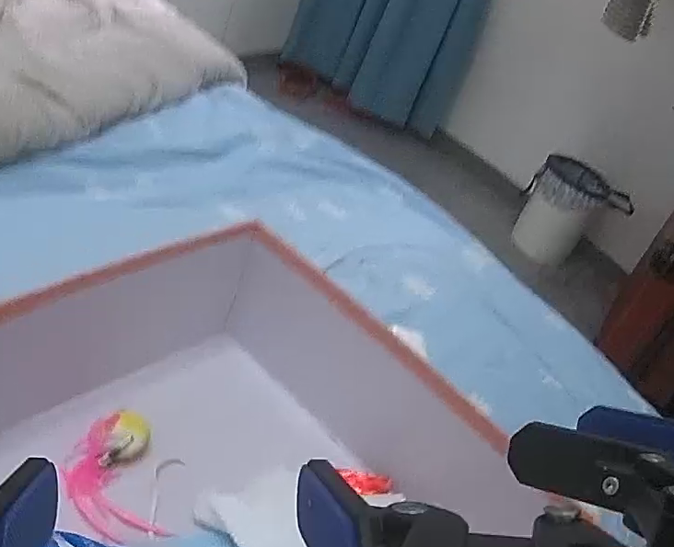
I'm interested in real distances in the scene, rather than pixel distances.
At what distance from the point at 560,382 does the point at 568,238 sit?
4.641ft

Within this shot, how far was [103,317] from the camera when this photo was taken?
0.431m

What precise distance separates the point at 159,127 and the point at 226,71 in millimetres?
223

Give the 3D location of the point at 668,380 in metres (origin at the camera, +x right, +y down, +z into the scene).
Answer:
(0.841, 0.245, 1.564)

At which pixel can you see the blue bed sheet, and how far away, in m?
(227,151), 0.793 m

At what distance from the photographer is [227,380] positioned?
52.3 cm

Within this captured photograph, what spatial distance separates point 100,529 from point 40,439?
80 mm

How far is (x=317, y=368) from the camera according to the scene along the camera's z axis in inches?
19.72

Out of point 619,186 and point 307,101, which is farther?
point 307,101

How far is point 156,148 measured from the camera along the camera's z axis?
735 millimetres

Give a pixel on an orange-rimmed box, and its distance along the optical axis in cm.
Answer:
[70,363], 43.2 cm

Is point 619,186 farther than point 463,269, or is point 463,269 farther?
point 619,186

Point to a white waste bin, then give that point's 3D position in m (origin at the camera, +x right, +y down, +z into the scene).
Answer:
(559, 206), at (0.666, -0.200, 1.963)

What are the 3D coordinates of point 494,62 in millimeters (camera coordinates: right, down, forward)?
(548, -693, 2186)

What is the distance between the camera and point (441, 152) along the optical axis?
7.740ft

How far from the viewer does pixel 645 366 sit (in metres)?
1.592

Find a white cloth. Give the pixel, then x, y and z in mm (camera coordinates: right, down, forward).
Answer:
(273, 527), at (-36, 158, 408)

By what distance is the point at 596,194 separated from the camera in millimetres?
1949

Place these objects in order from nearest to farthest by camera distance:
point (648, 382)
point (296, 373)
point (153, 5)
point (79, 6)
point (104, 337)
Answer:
point (104, 337) → point (296, 373) → point (79, 6) → point (153, 5) → point (648, 382)

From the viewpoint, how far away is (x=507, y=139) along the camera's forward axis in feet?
7.406

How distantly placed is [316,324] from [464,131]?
1.985m
